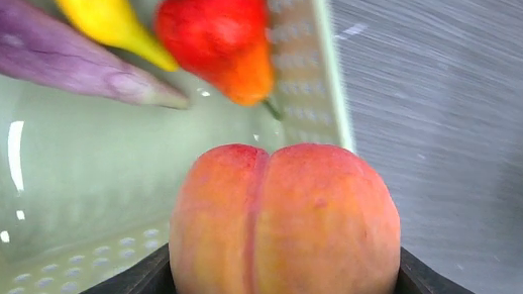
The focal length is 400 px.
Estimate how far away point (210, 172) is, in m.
0.108
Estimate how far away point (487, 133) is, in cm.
33.5
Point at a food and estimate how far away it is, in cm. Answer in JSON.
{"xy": [285, 236], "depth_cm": 9.7}
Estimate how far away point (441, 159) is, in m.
0.326
